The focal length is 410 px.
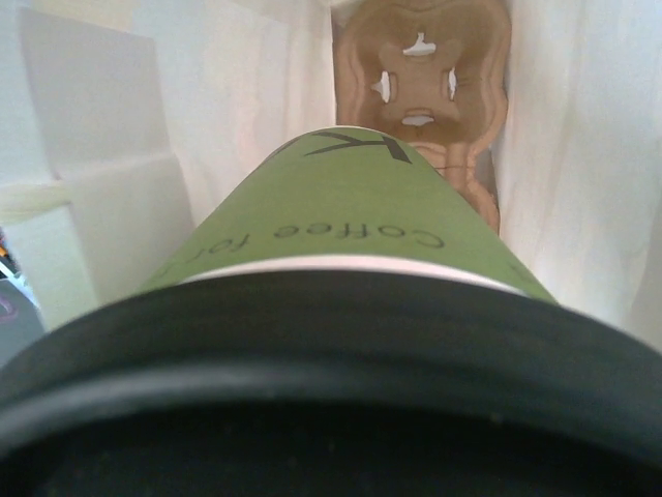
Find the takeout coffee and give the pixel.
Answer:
(340, 223)

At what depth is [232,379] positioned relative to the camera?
0.040 m

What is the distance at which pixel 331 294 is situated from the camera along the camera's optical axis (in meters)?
0.045

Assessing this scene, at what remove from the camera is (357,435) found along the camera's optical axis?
0.040 meters

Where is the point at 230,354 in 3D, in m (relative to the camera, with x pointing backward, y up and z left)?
(-0.041, -0.011, 0.010)

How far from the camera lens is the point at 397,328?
0.138ft

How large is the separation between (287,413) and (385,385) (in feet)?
0.033

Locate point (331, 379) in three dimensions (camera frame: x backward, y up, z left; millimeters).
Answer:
(-39, -12, -1)

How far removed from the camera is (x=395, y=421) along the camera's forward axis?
0.130ft

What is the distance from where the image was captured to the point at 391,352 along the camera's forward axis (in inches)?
1.58

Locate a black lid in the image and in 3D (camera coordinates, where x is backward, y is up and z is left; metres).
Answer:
(331, 373), at (-0.039, -0.012, -0.001)

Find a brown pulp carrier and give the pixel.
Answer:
[418, 71]

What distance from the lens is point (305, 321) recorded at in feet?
0.139

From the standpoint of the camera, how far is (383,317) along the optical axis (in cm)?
4.3
